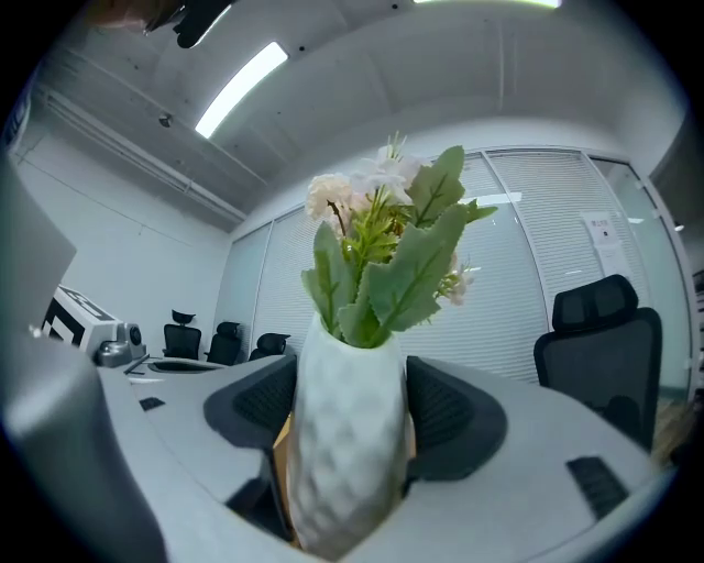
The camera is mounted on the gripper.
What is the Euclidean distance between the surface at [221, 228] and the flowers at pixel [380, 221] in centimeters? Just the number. 331.0
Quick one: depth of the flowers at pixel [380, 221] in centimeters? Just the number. 8.7
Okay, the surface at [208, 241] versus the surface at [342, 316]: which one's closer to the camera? surface at [342, 316]
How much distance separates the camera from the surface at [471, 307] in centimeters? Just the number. 74.0
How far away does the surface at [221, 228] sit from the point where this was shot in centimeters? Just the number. 234.1
